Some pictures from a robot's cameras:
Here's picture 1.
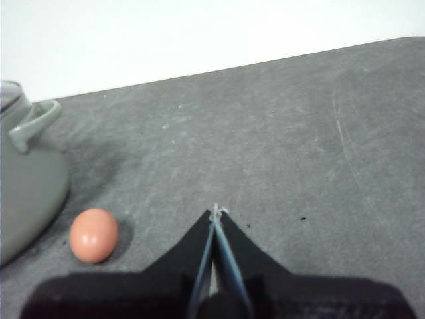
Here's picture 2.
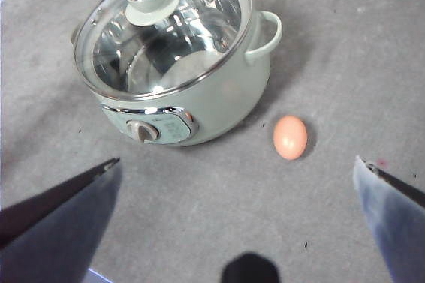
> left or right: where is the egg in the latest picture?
right
